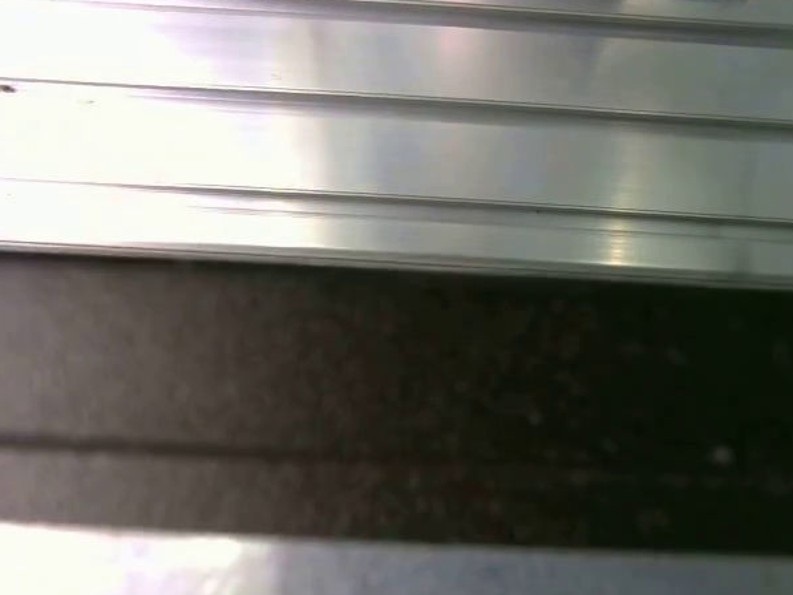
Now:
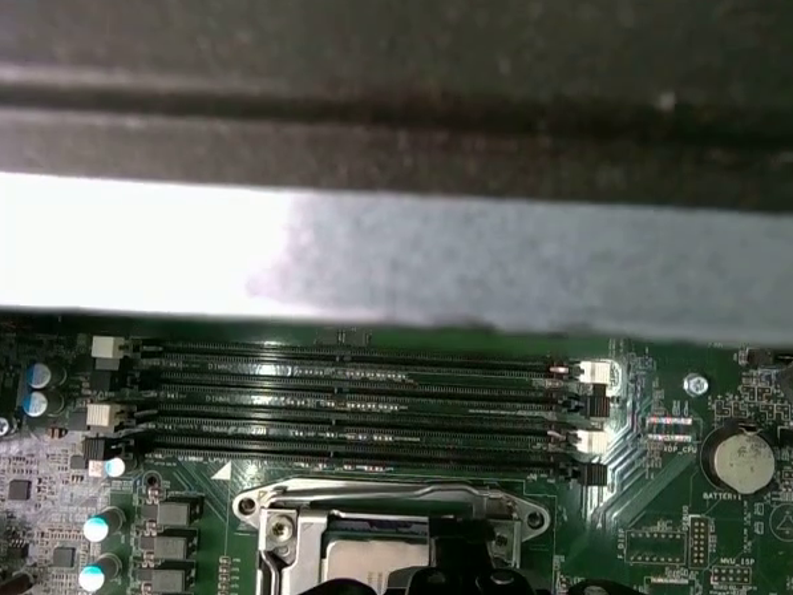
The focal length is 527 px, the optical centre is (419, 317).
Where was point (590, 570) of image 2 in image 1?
out of view
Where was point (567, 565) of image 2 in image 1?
out of view
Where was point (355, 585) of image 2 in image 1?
out of view
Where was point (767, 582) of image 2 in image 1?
out of view
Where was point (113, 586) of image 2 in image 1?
out of view
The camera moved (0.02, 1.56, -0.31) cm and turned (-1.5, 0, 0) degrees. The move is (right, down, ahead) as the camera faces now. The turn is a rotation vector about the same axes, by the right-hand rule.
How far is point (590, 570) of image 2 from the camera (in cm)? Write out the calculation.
In image 1: out of view, so can't triangulate
Estimated depth ≈ 17.1 cm
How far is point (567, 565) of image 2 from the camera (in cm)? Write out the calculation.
In image 1: out of view, so can't triangulate
Estimated depth ≈ 17.1 cm
